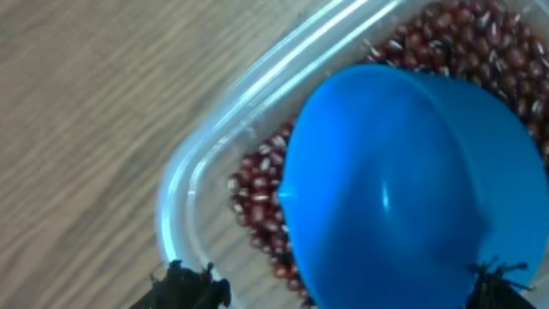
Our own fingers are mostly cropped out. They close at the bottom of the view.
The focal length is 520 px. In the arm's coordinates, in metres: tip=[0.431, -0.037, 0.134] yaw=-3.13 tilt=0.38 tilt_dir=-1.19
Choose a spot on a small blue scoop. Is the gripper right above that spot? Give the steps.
Small blue scoop: at (416, 190)
Spot straight below the gripper: (384, 183)
Offset right in the image ≈ 0.012 m
Offset up in the image ≈ -0.001 m
Image right, in the arm's axes = (cos(yaw), sin(yaw)) = (cos(-3.13), sin(-3.13)) = (-1.000, -0.012)
Image up, in the arm's axes = (-sin(yaw), cos(yaw)) = (0.012, -1.000)
Move = offset right × image right + offset up × image up = 0.012 × (-1.000, -0.012) + (-0.001) × (0.012, -1.000) = (-0.012, 0.001) m
Target = tip + move = (0.431, -0.037) + (-0.012, 0.001) = (0.419, -0.036) m
Length of the move = √((-0.012)² + 0.001²) = 0.012 m
Lined up (within 0.02 m)? 0.012 < 0.02, so yes
